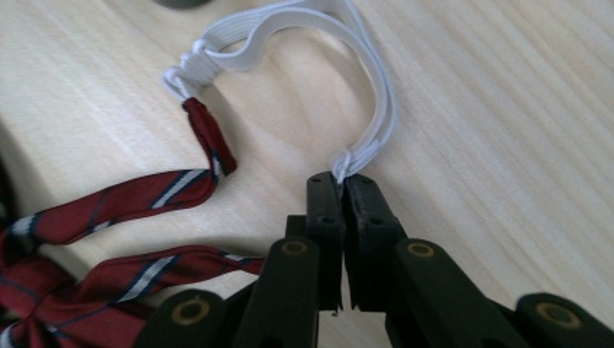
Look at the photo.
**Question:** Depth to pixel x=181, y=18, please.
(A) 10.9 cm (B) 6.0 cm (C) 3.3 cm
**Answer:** A

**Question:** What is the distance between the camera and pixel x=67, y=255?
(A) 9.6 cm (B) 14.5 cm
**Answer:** A

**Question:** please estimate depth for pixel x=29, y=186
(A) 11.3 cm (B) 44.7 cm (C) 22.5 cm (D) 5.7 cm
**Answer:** A

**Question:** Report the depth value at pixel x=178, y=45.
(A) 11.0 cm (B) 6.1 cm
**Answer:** A

